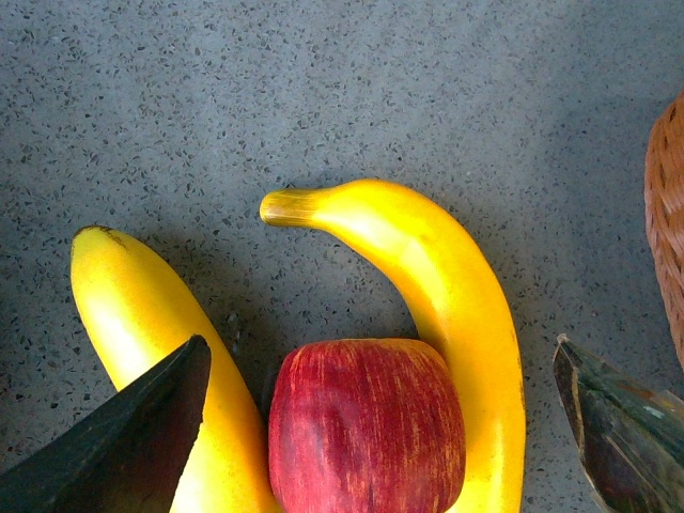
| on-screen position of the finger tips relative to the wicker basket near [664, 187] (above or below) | below |
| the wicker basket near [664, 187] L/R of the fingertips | right |
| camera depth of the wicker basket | 22.8cm |
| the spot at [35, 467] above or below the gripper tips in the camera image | below |
